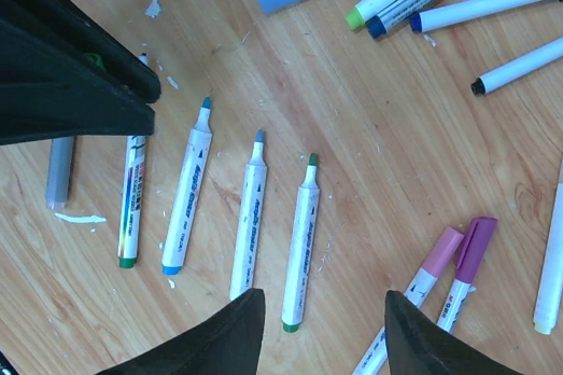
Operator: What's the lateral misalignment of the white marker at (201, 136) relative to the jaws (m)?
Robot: For the white marker at (201, 136): 0.076 m to the left.
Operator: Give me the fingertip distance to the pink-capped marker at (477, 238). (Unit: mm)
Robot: approx 134 mm
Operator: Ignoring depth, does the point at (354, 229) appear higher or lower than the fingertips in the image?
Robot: The point at (354, 229) is higher in the image.
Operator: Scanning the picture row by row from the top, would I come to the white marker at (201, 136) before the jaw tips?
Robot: Yes.
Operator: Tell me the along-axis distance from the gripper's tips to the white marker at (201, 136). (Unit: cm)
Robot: Close to 12.6 cm.
